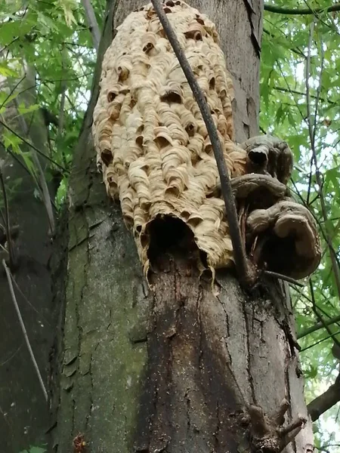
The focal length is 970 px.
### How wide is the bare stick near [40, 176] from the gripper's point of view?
That'd be about 0.02 m.

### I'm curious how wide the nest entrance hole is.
It's about 0.10 m across.

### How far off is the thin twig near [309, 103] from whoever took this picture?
2.51 m from the camera.

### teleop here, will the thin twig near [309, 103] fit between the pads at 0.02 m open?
yep

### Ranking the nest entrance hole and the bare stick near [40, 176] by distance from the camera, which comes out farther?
It would be the bare stick.

